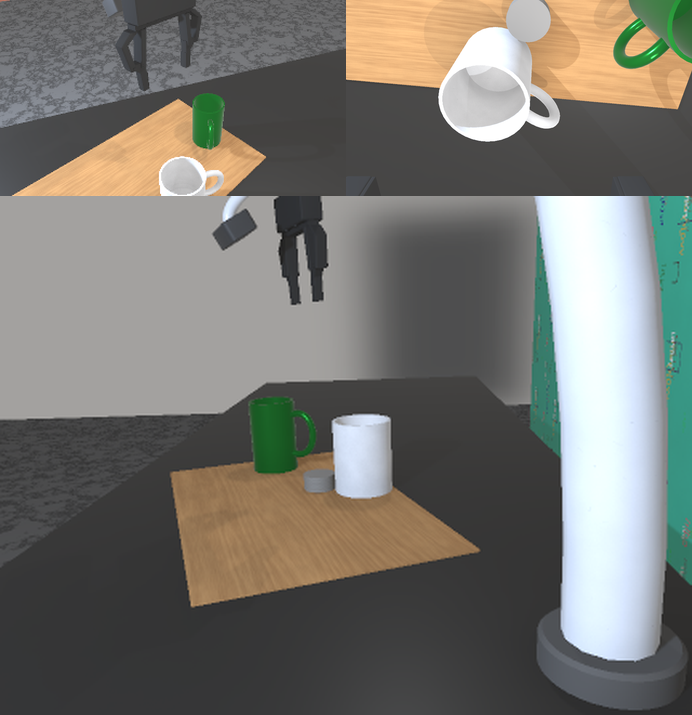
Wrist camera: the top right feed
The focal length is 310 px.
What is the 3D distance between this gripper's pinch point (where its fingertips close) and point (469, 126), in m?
0.183

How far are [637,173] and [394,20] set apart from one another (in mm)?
335

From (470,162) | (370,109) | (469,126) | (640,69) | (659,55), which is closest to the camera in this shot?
(659,55)

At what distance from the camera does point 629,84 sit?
335 mm

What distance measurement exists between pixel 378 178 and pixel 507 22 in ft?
0.939

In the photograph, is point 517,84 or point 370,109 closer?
point 517,84

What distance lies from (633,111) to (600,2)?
0.426 ft

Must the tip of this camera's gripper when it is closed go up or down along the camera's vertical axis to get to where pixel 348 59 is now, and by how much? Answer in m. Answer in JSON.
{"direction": "up", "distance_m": 0.069}

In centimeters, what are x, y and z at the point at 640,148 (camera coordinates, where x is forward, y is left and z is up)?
(37.7, -14.5, -6.0)

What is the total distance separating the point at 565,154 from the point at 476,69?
15.2 cm

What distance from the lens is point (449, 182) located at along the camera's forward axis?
16.58 inches

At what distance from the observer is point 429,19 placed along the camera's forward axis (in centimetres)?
31.4

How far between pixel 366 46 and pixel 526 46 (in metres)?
0.170

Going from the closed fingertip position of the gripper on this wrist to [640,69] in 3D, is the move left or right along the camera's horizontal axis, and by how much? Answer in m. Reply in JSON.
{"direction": "right", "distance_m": 0.134}

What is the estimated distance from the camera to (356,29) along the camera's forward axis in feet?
1.060

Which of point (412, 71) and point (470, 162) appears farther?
point (470, 162)

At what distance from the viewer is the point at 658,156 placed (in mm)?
381

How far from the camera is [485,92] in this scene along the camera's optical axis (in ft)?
1.102

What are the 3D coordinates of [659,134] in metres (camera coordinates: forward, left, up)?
(0.366, -0.163, -0.043)

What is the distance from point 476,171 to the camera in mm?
409

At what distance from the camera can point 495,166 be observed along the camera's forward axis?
40.3 cm

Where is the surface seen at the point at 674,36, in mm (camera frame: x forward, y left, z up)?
(262, -130, 51)

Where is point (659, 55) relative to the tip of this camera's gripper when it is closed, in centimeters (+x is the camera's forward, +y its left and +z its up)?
(13.0, -10.9, 5.9)

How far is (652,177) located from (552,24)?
0.237 metres

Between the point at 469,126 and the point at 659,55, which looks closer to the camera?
the point at 659,55

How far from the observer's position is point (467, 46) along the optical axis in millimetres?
285

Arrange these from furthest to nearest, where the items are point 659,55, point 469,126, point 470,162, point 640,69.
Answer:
point 470,162
point 640,69
point 469,126
point 659,55
